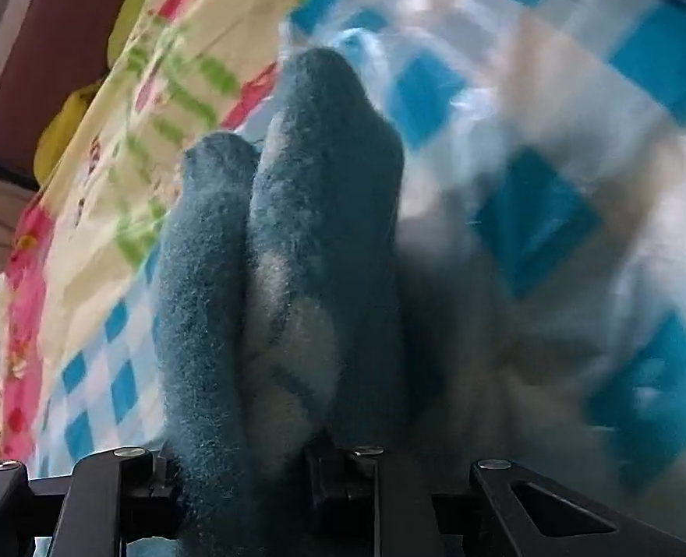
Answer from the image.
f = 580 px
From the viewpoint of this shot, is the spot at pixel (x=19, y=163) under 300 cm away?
Yes
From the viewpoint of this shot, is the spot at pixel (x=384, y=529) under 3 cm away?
No
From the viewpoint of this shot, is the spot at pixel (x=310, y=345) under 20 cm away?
Yes
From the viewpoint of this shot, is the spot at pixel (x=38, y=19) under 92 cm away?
No
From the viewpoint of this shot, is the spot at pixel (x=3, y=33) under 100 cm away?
No
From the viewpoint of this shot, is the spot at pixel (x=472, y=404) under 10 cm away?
No
